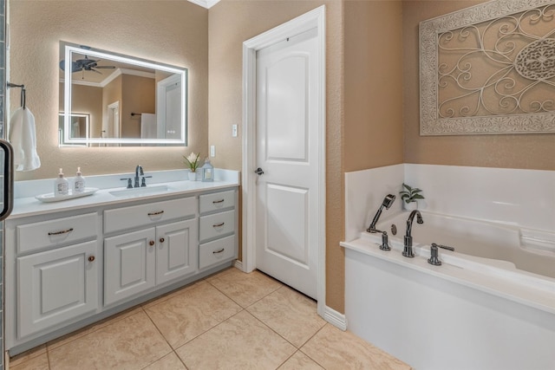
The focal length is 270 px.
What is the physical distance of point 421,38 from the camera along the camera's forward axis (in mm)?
2273

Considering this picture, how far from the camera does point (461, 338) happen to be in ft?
4.26

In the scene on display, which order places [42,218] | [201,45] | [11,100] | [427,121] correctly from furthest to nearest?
[201,45] → [427,121] → [11,100] → [42,218]

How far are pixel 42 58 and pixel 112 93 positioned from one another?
0.46 meters

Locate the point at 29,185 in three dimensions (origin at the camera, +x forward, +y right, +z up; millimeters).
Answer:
(1867, -1690, -6)

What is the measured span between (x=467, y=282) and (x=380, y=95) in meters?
1.40

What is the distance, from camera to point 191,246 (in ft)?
7.33

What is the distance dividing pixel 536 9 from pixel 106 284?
331 centimetres

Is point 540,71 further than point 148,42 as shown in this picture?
No

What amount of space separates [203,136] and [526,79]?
266cm

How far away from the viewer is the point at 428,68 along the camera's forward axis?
2258mm

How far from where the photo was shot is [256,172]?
246 cm

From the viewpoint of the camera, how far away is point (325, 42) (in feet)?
5.75

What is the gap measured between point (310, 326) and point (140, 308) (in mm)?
1225

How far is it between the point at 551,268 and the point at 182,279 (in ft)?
8.18

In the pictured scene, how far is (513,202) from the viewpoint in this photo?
193 cm

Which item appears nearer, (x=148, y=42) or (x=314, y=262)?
(x=314, y=262)

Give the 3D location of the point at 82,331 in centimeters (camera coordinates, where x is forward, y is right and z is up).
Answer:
(172, -122, -92)

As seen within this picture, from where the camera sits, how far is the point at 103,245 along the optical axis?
176 cm

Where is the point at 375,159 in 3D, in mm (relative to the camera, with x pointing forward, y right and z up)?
(2045, 733, 194)

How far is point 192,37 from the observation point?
108 inches

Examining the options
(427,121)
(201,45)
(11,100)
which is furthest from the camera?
(201,45)

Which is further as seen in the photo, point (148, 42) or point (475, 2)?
point (148, 42)
